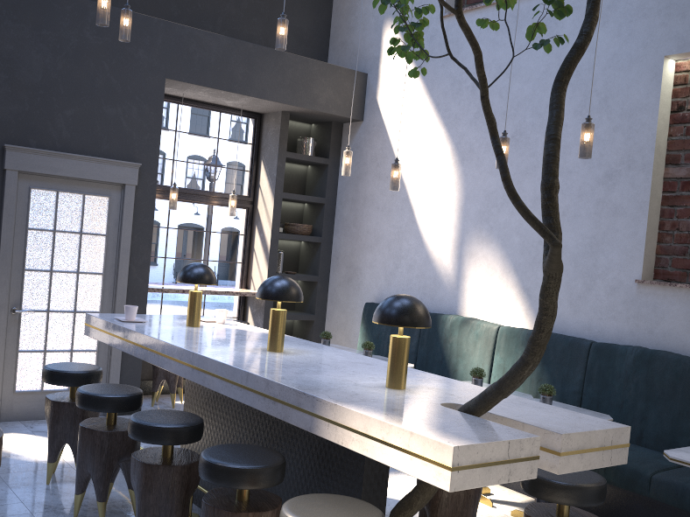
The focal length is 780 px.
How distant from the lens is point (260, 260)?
26.8 feet

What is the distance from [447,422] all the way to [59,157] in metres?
4.60

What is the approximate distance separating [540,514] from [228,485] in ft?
4.64

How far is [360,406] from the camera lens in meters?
2.97

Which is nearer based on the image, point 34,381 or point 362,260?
point 34,381

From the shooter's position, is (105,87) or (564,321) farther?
(105,87)

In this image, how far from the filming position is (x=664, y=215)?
18.5ft

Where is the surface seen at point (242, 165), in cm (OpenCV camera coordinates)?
(-109, -99, 825)

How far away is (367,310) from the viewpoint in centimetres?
771

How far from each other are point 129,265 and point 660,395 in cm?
436

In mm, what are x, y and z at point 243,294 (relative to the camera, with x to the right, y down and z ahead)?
(-1030, 366, 7874)

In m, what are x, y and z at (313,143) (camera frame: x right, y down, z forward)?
(-0.34, -1.24, 8.42)

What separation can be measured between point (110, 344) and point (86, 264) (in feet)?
6.20

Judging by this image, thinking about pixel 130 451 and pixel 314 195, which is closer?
pixel 130 451

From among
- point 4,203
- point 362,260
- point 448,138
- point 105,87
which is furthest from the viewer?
point 362,260

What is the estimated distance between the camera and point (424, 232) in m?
7.38

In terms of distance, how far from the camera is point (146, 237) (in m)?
6.83

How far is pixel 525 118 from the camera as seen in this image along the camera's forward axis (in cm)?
650

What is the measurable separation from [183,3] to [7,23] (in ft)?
6.85

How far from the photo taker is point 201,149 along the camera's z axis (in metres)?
7.94

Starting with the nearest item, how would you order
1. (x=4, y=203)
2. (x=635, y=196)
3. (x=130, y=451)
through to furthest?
1. (x=130, y=451)
2. (x=635, y=196)
3. (x=4, y=203)

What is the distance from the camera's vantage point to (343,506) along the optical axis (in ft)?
9.00

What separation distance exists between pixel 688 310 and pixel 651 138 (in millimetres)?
1250
